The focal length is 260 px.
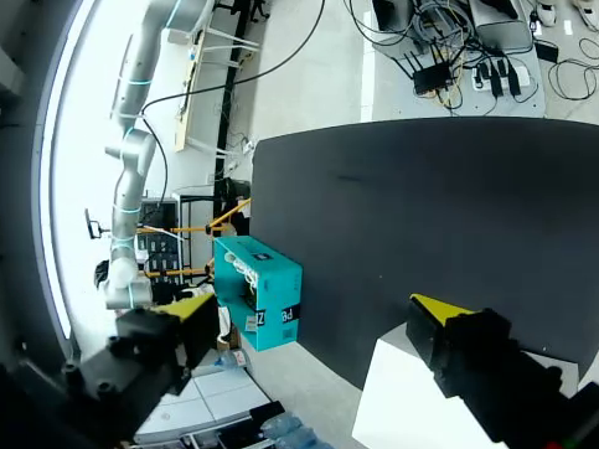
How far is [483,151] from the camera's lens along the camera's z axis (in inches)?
14.20

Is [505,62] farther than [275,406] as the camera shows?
No

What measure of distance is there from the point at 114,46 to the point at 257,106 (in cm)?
230.7

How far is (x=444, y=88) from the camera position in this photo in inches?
37.10

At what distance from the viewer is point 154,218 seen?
2.682m

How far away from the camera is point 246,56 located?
2994 mm

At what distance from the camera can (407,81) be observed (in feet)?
3.789

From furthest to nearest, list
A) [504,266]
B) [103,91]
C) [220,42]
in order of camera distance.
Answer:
[220,42] > [103,91] > [504,266]

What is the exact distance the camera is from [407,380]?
34.9cm

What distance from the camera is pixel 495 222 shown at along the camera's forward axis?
0.354 m

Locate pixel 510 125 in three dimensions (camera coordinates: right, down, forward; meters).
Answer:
(0.355, -0.160, 0.310)

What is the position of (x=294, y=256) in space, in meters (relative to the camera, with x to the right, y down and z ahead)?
(-0.016, 0.102, 0.842)

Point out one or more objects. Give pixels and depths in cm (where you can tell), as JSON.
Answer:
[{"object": "teal shoebox", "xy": [257, 292]}, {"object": "mat", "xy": [453, 215], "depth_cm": 42.1}]

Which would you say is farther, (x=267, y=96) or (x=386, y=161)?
(x=267, y=96)

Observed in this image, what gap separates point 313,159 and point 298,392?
2.452m

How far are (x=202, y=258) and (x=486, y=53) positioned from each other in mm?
3712

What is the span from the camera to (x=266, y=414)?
7.992 feet

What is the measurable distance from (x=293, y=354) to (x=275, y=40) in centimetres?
328.1
